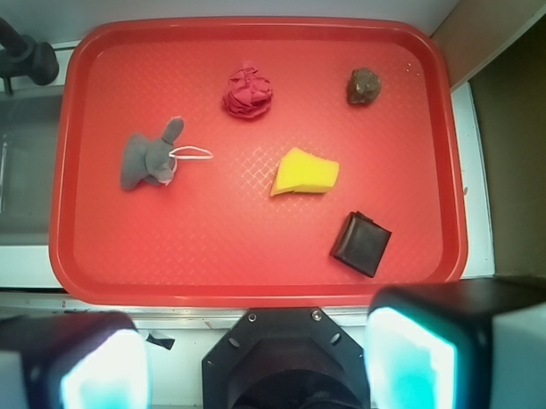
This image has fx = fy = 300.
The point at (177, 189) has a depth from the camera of 29.0 cm.
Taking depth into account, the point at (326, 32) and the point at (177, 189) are 23.4 cm apart.
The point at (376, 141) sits 31.3 cm from the camera.
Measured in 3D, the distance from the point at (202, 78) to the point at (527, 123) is 32.5 cm.
